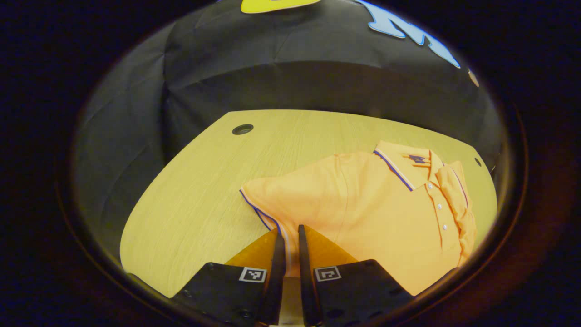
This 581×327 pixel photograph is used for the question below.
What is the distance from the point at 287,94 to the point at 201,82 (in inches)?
15.13

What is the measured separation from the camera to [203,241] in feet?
0.458

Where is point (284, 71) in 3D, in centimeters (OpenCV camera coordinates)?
(-1.9, -33.3, 36.3)

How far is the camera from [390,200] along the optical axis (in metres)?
0.170

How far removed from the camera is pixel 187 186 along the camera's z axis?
0.216 m

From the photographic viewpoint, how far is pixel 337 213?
0.162m

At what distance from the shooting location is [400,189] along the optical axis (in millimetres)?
183

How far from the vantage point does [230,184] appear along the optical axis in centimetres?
21.9

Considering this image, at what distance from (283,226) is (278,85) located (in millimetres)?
455

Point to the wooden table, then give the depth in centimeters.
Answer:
(195, 200), 19.4 centimeters

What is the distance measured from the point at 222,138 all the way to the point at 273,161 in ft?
0.574

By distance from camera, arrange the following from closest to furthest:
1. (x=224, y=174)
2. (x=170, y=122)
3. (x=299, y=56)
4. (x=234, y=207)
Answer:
(x=234, y=207)
(x=224, y=174)
(x=299, y=56)
(x=170, y=122)

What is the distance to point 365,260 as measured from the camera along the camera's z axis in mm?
118

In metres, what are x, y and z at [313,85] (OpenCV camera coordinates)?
(0.071, -0.282, 0.380)

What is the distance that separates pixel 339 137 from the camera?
1.004 ft

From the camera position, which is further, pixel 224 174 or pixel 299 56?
pixel 299 56

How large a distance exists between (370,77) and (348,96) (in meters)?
0.104

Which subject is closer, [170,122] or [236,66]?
[236,66]
